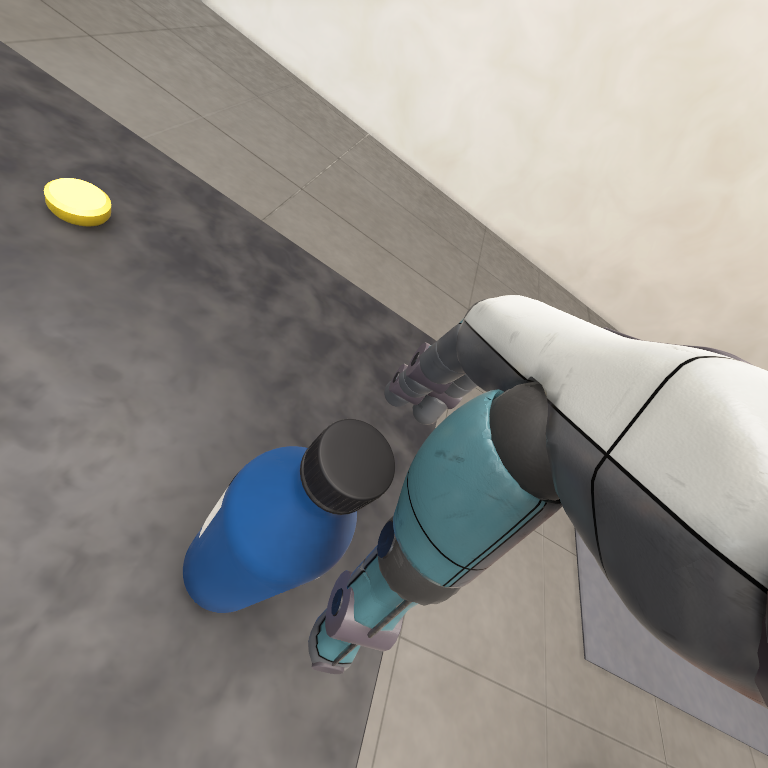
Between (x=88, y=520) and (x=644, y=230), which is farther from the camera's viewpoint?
(x=644, y=230)

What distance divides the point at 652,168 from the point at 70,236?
3.468 meters

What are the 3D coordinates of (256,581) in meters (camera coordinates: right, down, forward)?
(-0.058, 0.089, 0.174)

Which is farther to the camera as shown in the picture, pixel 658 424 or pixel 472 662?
pixel 472 662

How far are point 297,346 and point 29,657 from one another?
0.314m

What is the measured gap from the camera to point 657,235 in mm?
2964

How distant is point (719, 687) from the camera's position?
1755 mm

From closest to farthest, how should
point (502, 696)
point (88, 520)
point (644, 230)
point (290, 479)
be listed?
1. point (290, 479)
2. point (88, 520)
3. point (502, 696)
4. point (644, 230)

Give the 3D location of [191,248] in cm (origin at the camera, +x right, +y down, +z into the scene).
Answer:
(-21.8, -15.3, 43.5)

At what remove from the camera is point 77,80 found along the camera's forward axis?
1.695 m

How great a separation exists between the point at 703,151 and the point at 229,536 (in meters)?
3.623

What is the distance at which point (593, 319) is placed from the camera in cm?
341.5

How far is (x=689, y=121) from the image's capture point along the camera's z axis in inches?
97.39

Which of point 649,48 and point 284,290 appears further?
point 649,48

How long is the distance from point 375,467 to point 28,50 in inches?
101.59

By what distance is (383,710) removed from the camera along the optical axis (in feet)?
3.427

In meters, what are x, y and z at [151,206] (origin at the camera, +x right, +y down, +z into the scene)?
(-0.265, -0.202, 0.437)

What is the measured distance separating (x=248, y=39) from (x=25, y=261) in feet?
11.502

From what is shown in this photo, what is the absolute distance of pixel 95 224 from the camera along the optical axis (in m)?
0.384

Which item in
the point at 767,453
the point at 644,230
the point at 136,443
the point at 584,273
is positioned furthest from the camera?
the point at 584,273

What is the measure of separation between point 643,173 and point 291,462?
3.522 meters

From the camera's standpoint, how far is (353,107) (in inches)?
115.04

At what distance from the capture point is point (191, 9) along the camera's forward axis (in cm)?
258.8
